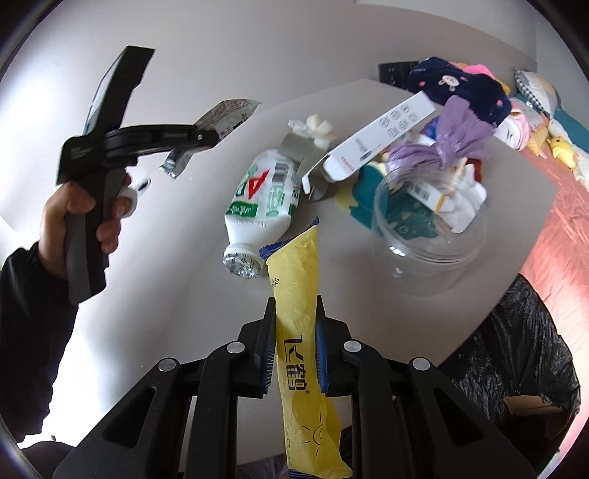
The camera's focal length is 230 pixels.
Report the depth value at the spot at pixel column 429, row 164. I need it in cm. 14.9 centimeters.
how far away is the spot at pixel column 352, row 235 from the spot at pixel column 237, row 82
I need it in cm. 37.4 centimeters.
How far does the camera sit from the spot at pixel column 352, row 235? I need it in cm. 19.4 centimeters.
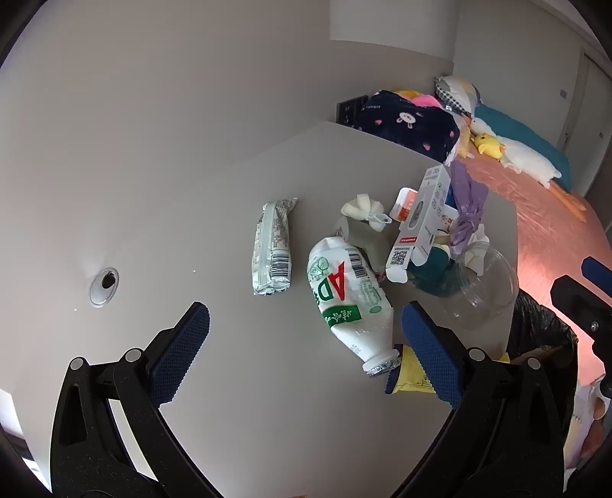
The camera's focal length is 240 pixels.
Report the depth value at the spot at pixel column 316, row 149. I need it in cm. 43.1 centimeters.
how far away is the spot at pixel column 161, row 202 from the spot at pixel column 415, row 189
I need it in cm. 40.4 centimeters.
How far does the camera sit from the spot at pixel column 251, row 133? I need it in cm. 38.1 centimeters.
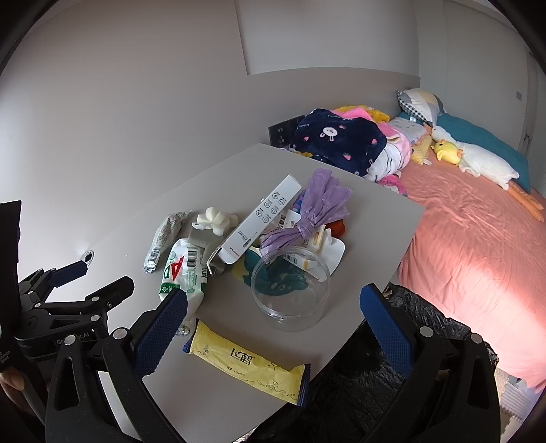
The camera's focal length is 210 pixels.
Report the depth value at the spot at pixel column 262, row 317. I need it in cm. 23.6 centimeters.
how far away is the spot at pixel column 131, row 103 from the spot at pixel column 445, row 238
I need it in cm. 103.2 centimeters.
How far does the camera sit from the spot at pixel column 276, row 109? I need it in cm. 57.5 centimeters.
